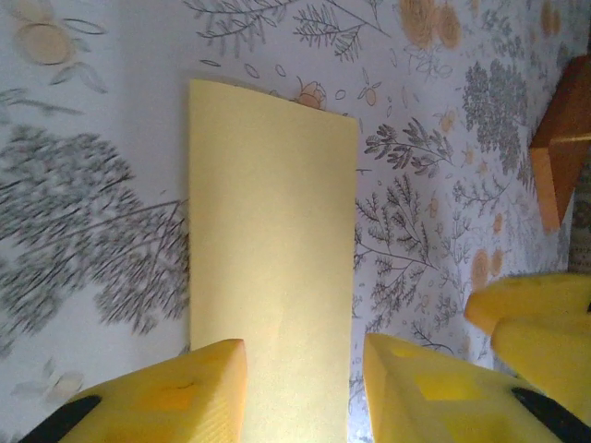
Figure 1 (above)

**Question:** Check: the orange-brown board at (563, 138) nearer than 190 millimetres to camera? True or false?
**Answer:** false

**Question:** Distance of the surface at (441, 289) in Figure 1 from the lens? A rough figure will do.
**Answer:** roughly 276 millimetres

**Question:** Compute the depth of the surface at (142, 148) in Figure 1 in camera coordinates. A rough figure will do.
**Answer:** roughly 122 millimetres

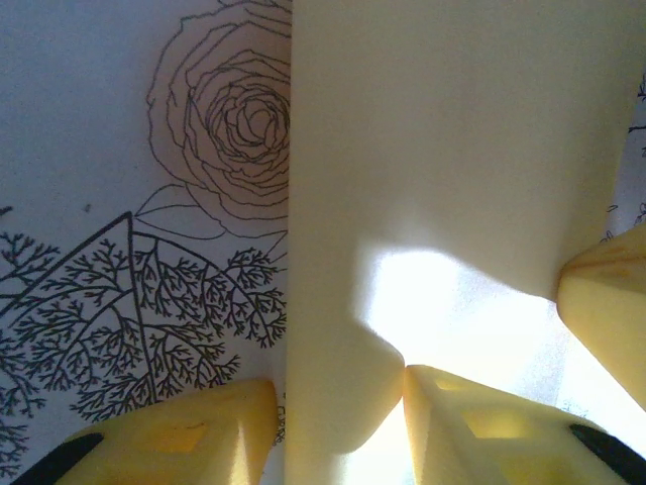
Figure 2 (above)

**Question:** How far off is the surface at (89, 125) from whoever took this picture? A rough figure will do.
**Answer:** roughly 64 millimetres

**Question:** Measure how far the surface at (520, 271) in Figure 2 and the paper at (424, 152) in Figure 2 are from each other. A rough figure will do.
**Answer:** roughly 44 millimetres

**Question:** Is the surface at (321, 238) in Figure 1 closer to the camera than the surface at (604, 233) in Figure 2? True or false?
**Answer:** false

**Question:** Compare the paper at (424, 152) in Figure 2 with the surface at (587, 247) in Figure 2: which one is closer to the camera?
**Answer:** the paper at (424, 152) in Figure 2

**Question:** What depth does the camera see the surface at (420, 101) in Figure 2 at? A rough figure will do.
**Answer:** roughly 79 millimetres

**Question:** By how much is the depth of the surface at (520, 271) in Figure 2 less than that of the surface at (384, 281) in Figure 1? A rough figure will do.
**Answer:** 122 millimetres

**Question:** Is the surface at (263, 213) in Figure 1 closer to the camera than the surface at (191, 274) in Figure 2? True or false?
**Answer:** false

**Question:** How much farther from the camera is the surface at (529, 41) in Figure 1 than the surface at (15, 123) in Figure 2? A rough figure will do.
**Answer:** 309 millimetres

